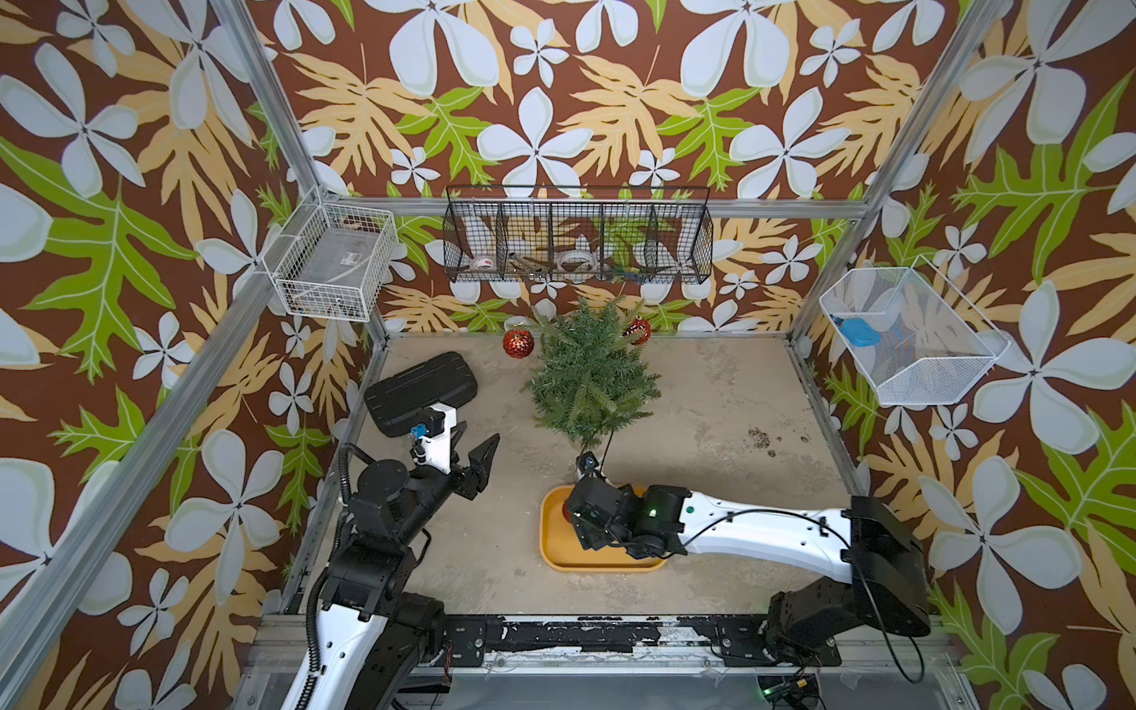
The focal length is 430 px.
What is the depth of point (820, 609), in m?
0.548
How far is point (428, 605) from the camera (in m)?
0.678
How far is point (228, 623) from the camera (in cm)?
70.1
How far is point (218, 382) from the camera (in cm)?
63.5
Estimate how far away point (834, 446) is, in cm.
104.2
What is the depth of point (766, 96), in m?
0.799
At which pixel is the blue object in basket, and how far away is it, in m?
(861, 332), 0.870 m
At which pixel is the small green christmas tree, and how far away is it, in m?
(589, 380), 0.773 m
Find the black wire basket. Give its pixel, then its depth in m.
(501, 232), 0.981 m
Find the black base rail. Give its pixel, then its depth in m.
(493, 638), 0.765 m
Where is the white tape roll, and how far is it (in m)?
(576, 260), 1.002 m
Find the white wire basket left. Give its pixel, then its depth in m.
(329, 262), 0.872 m
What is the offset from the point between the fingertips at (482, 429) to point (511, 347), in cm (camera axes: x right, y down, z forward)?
3.7, -13.5, 7.1
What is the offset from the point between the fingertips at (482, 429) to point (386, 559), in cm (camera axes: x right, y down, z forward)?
-7.9, 13.3, -17.6
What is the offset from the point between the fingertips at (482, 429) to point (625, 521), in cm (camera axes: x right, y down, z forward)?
21.4, 11.5, -9.6
